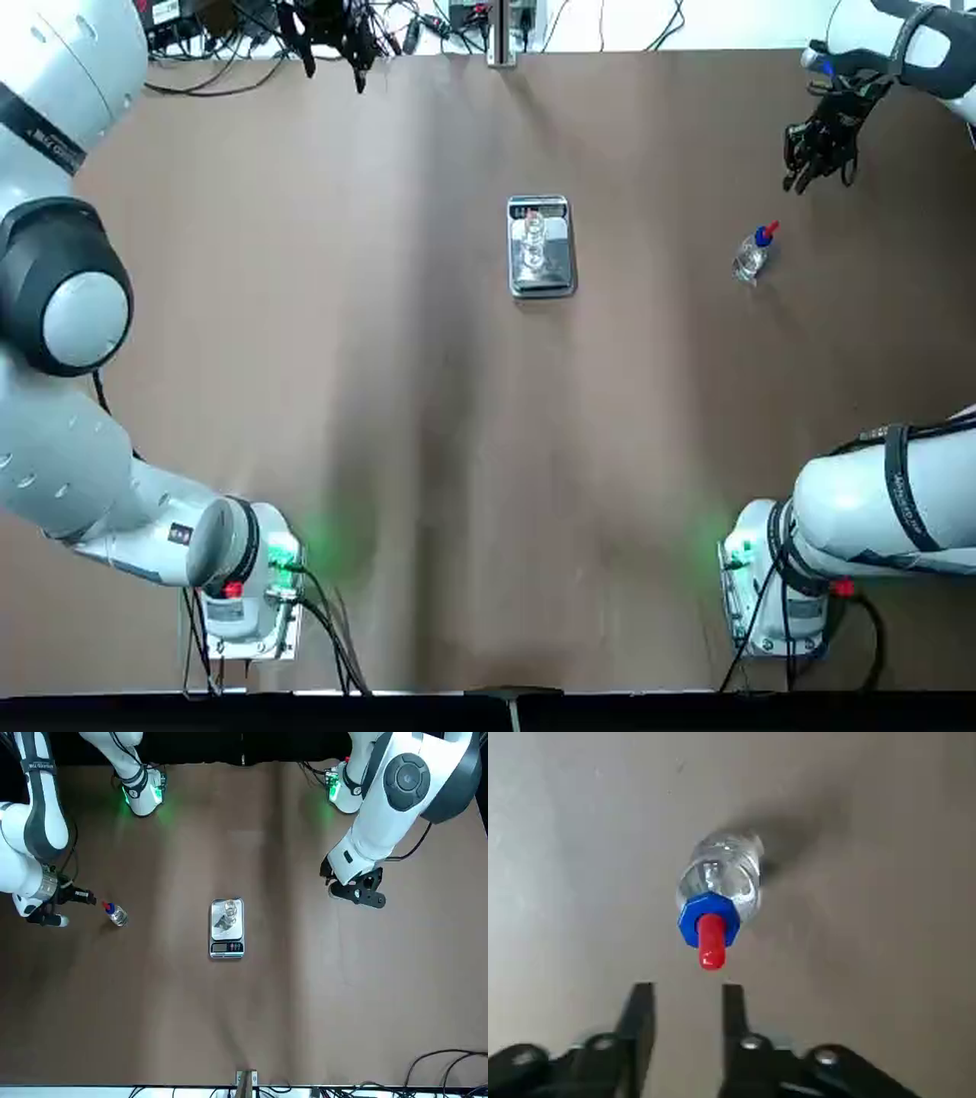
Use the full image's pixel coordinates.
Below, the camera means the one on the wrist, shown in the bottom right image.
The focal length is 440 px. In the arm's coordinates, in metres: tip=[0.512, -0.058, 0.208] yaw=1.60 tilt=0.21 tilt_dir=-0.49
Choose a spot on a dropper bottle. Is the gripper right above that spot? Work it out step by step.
Dropper bottle: at (721, 881)
Going straight down, the gripper lands at: (723, 877)
Error right in the picture ≈ -0.001 m
Error up in the picture ≈ -0.004 m
Picture right, in the arm's axes = (cos(yaw), sin(yaw)) = (cos(1.60), sin(1.60)) = (-0.029, 1.000)
Picture up, in the arm's axes = (-sin(yaw), cos(yaw)) = (-1.000, -0.029)
Move = error right × picture right + error up × picture up = -0.001 × (-0.029, 1.000) + (-0.004) × (-1.000, -0.029) = (0.004, -0.001) m
Goal = tip + move = (0.512, -0.058) + (0.004, -0.001) = (0.516, -0.059) m
Length of the move = √(0.004² + (-0.001)²) = 0.004 m
Lined up (within 0.02 m)? 0.004 < 0.02, so yes
